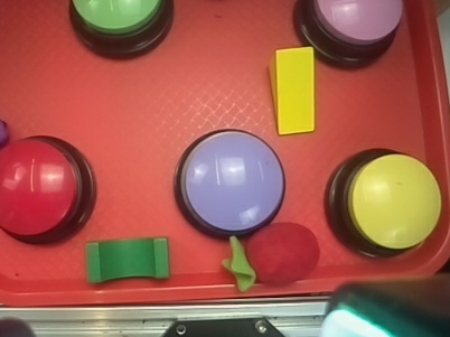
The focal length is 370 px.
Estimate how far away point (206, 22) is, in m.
0.31
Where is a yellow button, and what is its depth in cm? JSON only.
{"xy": [393, 202], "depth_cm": 26.8}
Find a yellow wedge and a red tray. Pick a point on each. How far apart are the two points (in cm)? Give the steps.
Yellow wedge: pixel (294, 89), depth ≈ 29.2 cm
Red tray: pixel (185, 93), depth ≈ 30.8 cm
Offset across the image ≈ 8.8 cm
Depth offset = 30.8 − 29.2 = 1.6 cm
Distance = √(offset across the image² + depth offset²) = √(8.8² + 1.6²) = 8.9 cm
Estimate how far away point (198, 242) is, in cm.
30.0
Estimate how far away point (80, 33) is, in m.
0.30
